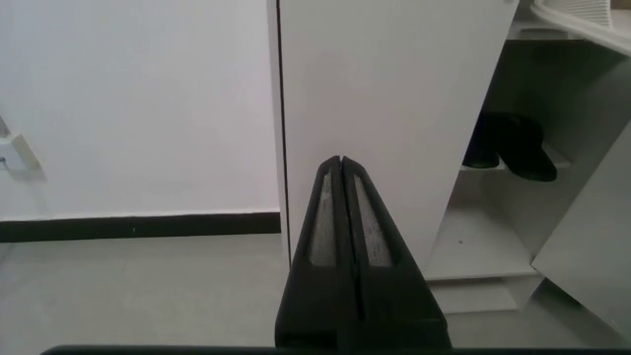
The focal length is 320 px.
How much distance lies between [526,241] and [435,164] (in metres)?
0.351

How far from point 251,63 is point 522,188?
545 mm

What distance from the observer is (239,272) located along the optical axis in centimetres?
70.3

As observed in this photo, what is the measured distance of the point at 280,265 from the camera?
0.711 m

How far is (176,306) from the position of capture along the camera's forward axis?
2.120ft

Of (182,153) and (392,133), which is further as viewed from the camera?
(182,153)

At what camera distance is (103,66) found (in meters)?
0.535

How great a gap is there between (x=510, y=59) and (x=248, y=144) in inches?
19.84

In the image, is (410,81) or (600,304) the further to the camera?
(600,304)

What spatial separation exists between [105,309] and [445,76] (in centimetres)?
72.3

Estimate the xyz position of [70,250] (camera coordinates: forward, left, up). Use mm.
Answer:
(740, 556, -161)

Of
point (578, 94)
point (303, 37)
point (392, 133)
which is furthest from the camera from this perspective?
point (578, 94)

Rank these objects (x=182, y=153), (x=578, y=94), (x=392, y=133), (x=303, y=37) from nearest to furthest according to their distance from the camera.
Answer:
(x=303, y=37)
(x=392, y=133)
(x=578, y=94)
(x=182, y=153)

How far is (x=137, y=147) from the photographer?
24.77 inches

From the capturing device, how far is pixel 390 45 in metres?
0.301

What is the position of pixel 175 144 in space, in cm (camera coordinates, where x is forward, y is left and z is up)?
(63.1, 26.7, 7.0)

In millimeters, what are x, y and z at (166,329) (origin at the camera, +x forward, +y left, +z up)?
(611, 279, -282)

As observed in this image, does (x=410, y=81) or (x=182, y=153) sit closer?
(x=410, y=81)

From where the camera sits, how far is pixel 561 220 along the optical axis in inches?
19.70

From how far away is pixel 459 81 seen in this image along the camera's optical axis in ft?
1.089

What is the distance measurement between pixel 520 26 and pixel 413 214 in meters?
0.249

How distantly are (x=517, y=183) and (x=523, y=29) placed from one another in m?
0.363

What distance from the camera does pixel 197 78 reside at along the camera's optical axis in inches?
21.94
